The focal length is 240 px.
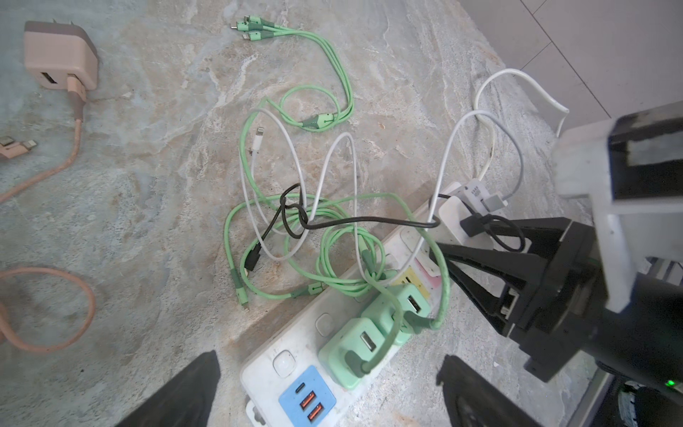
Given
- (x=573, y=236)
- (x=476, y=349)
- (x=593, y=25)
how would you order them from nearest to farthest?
(x=573, y=236) < (x=476, y=349) < (x=593, y=25)

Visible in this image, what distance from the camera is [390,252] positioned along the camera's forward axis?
0.788ft

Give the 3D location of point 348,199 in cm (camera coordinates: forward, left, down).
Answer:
(27.5, -2.1, -2.9)

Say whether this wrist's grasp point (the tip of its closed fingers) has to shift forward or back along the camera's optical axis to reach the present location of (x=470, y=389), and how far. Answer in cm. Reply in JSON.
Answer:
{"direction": "back", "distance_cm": 2.0}

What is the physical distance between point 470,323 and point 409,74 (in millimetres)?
343

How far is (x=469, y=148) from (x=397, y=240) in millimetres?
222

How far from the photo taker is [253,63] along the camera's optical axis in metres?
0.29

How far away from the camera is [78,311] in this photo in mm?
184

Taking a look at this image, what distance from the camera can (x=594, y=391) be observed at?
29.7cm

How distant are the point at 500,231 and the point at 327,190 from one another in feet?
0.56

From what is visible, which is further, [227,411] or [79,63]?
[79,63]

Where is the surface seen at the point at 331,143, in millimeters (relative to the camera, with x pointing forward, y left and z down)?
(294, -1, -95)

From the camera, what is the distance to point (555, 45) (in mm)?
443

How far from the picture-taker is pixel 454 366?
0.276 ft

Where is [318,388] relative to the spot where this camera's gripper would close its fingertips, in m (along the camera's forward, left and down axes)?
(0.095, 0.008, 0.068)

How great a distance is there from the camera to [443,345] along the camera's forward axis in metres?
0.26

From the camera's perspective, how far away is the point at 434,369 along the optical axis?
0.25 metres

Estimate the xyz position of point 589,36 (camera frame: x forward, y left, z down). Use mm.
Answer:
(407, -440, -301)

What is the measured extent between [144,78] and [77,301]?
0.21 m

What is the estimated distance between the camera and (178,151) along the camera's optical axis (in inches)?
9.44

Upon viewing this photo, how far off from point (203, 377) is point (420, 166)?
32.0 centimetres

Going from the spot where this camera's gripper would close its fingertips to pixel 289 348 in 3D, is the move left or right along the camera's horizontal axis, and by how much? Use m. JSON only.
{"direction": "left", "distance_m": 0.032}

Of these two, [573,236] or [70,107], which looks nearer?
[573,236]

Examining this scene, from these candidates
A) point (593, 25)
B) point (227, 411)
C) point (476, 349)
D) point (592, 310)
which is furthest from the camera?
point (593, 25)

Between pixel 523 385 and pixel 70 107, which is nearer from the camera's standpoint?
pixel 70 107

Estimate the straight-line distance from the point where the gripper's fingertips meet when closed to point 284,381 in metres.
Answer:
0.11

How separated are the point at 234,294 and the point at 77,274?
120 mm
